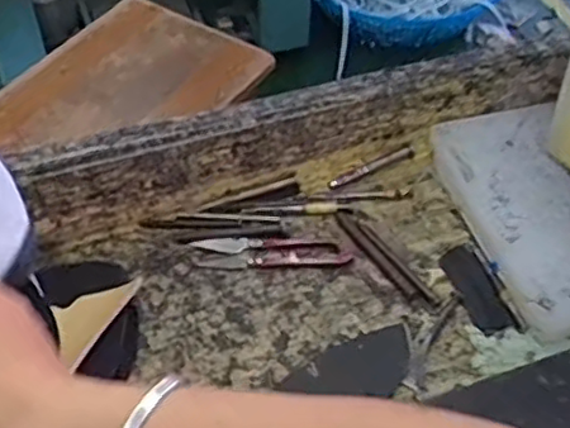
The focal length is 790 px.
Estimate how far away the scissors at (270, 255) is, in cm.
57.4
